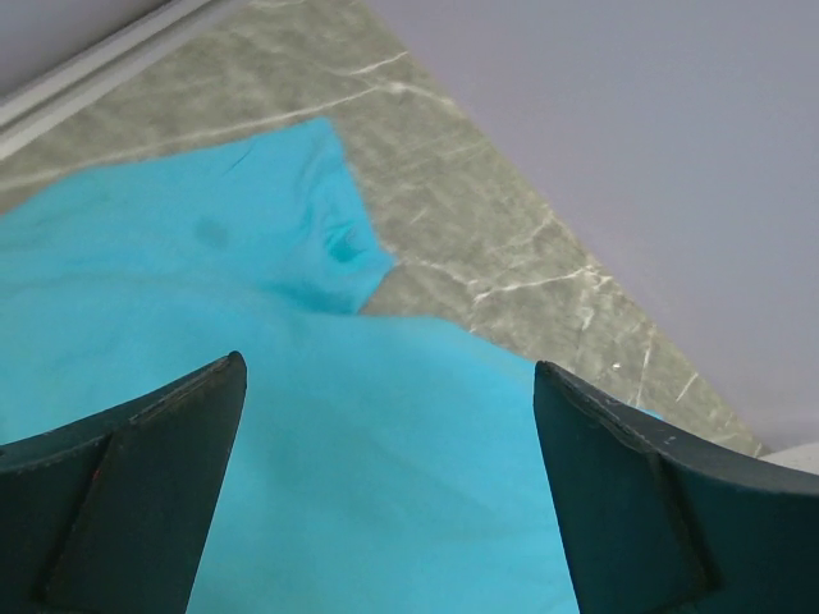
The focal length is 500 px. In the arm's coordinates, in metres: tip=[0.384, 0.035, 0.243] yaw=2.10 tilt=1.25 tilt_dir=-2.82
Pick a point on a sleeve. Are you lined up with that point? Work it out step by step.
Sleeve: at (339, 250)
Spot straight below the gripper: (222, 422)
Gap right in the picture ≈ 0.073 m
Gap up in the picture ≈ 0.141 m
Picture right, in the arm's axes = (cos(yaw), sin(yaw)) = (cos(2.10), sin(2.10)) = (-0.505, 0.863)
Picture up, in the arm's axes = (-sin(yaw), cos(yaw)) = (-0.863, -0.505)
Move = gap right * picture right + gap up * picture up = 0.073 * (-0.505, 0.863) + 0.141 * (-0.863, -0.505) = (-0.159, -0.008) m
Target = tip + move = (0.384, 0.035) + (-0.159, -0.008) = (0.225, 0.027) m
Length of the move = sqrt((-0.159)^2 + (-0.008)^2) = 0.159 m
Lined up (within 0.02 m)? 0.159 >= 0.02, so no
